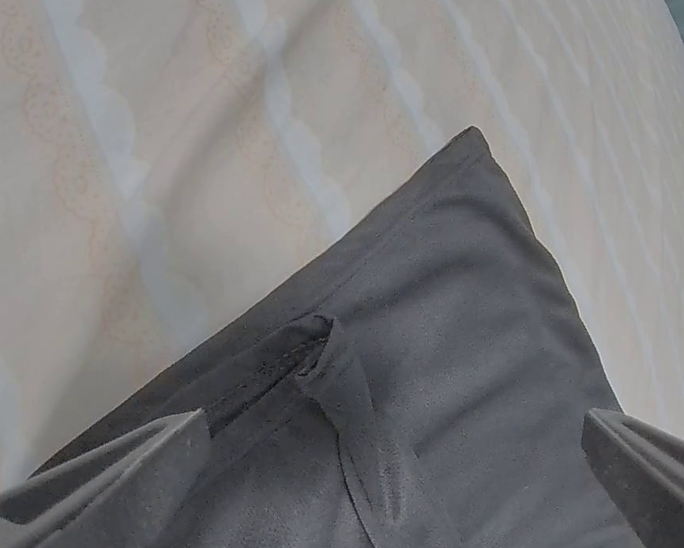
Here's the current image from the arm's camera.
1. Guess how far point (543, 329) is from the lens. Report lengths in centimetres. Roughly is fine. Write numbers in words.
twenty-four centimetres
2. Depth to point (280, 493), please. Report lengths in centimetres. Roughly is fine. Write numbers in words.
fifteen centimetres
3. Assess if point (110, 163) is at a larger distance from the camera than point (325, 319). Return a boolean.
false
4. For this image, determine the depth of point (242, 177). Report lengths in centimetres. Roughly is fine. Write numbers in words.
sixteen centimetres
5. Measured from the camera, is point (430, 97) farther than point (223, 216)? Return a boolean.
true
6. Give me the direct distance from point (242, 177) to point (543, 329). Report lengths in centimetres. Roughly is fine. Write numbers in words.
twenty centimetres
